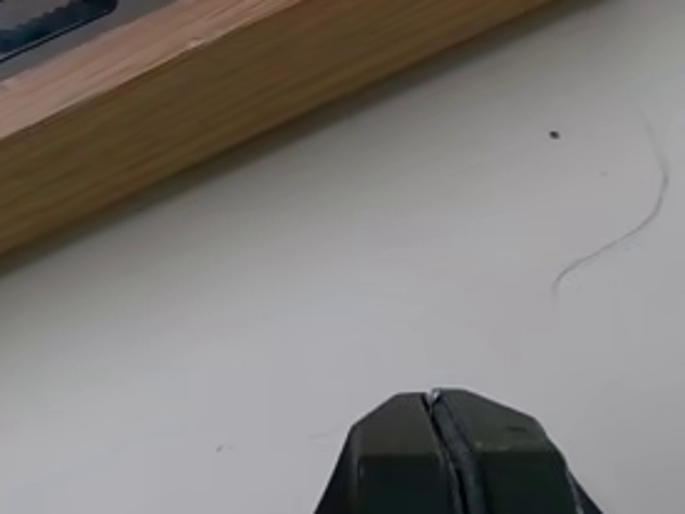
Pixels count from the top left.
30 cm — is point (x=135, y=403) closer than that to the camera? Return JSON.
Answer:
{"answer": true}
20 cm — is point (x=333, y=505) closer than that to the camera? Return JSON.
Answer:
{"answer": true}
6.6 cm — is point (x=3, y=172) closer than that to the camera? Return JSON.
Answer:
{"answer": false}
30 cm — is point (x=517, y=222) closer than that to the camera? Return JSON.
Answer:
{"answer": true}
